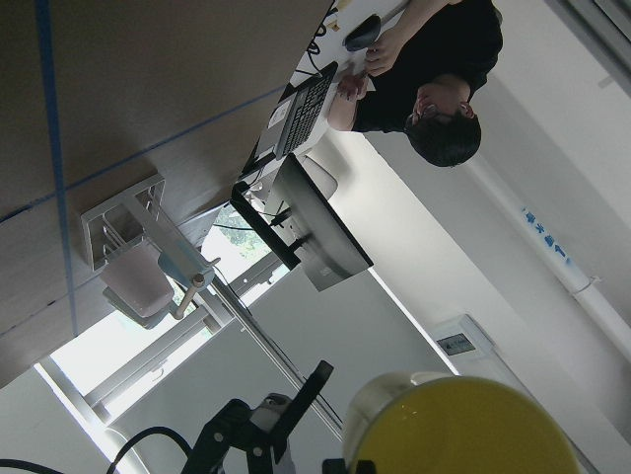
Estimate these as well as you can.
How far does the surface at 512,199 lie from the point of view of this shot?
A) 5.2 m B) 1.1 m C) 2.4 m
C
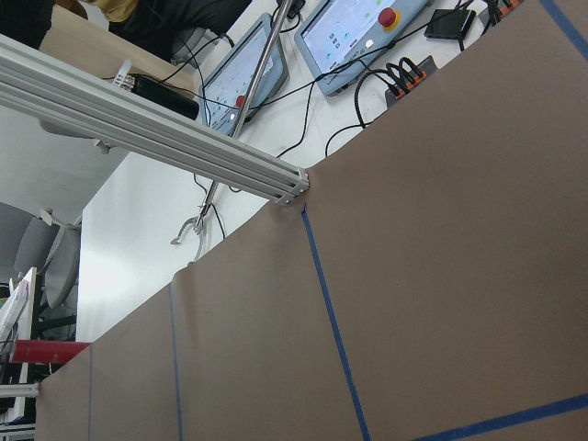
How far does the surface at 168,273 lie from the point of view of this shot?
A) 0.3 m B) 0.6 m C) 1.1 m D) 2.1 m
C
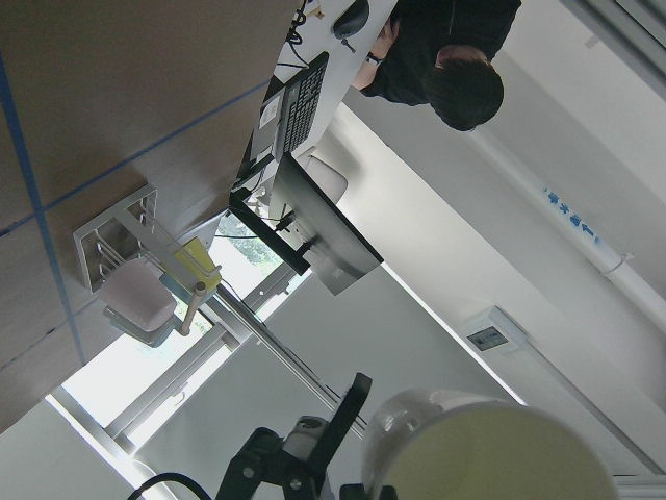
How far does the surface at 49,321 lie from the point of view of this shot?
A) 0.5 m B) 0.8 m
B
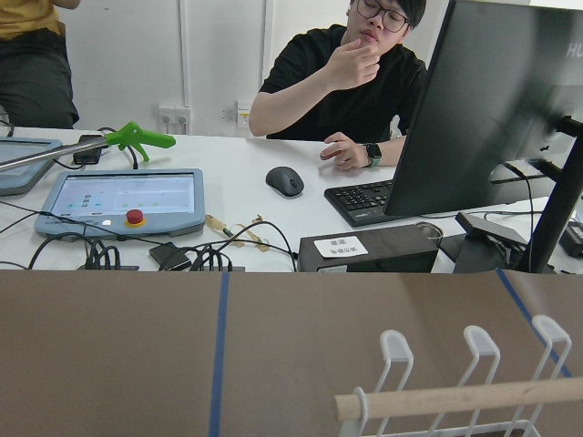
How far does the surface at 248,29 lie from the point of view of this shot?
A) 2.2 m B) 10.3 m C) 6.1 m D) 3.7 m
A
